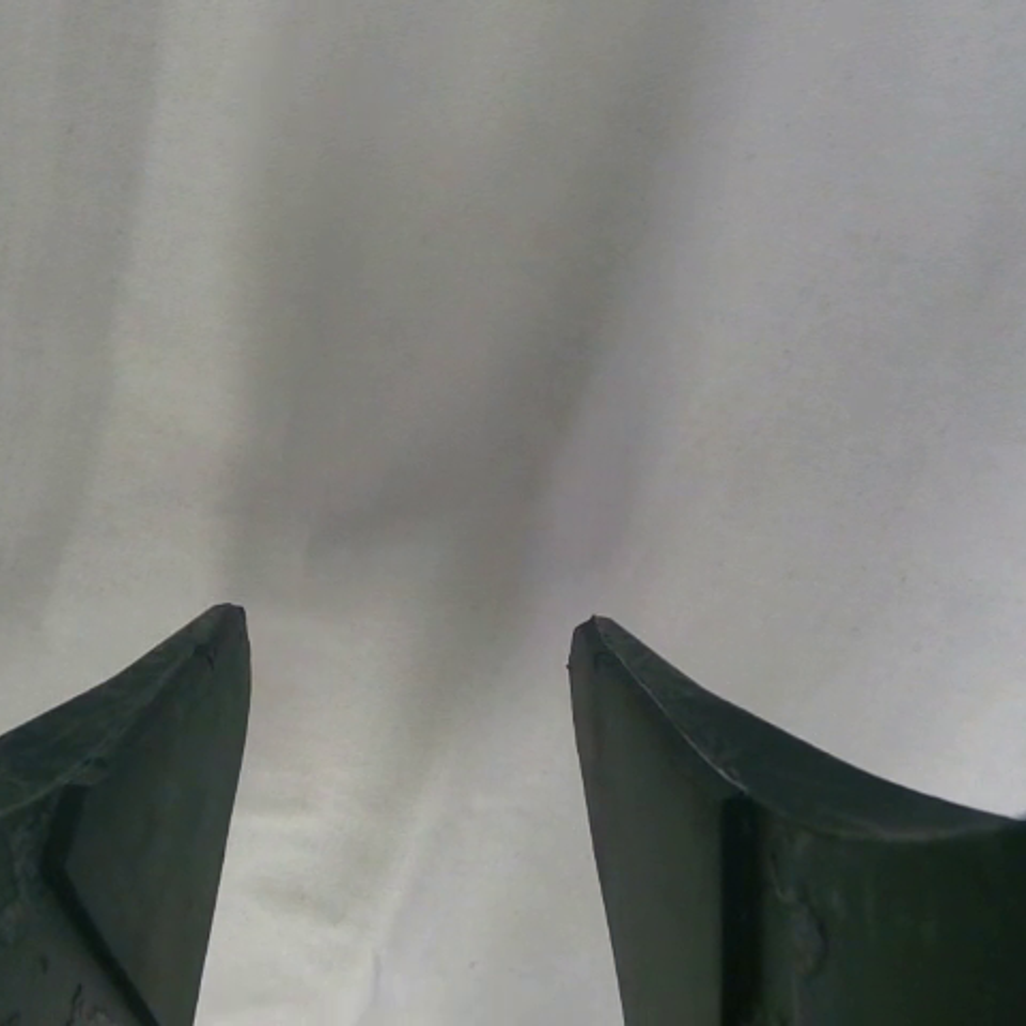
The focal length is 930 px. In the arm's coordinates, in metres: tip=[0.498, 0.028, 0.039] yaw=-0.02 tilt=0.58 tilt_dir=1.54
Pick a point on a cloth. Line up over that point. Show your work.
Cloth: at (766, 325)
Spot straight below the gripper: (407, 587)
Offset right in the picture ≈ 0.060 m
Offset up in the picture ≈ 0.047 m
Picture right, in the arm's axes = (cos(yaw), sin(yaw)) = (cos(-0.02), sin(-0.02)) = (1.000, -0.020)
Picture up, in the arm's axes = (-sin(yaw), cos(yaw)) = (0.020, 1.000)
Move = offset right · picture right + offset up · picture up = 0.060 · (1.000, -0.020) + 0.047 · (0.020, 1.000) = (0.061, 0.046) m
Target = tip + move = (0.498, 0.028) + (0.061, 0.046) = (0.559, 0.074) m
Length of the move = √(0.061² + 0.046²) = 0.076 m
Lined up before the move (within 0.02 m)? 0.076 ≥ 0.02, so no
